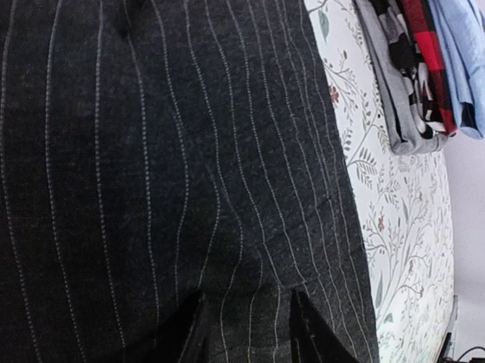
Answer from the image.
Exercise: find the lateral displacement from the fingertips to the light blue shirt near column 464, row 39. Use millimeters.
For the light blue shirt near column 464, row 39: 188 mm right.
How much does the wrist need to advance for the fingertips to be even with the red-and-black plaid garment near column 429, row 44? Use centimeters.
Still 17.2 cm.
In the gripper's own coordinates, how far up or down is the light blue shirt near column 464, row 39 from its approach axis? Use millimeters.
In the gripper's frame, the vertical correction needed to align with the light blue shirt near column 464, row 39 is 104 mm up.
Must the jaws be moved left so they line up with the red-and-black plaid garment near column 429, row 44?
no
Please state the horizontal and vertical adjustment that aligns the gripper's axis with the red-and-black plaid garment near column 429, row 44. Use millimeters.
Aligning the claw with the red-and-black plaid garment near column 429, row 44 in the gripper frame takes 164 mm right and 93 mm up.
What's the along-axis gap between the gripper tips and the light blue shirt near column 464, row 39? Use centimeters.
The light blue shirt near column 464, row 39 is 15.0 cm ahead.
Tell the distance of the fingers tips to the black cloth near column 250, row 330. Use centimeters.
About 1.3 cm.
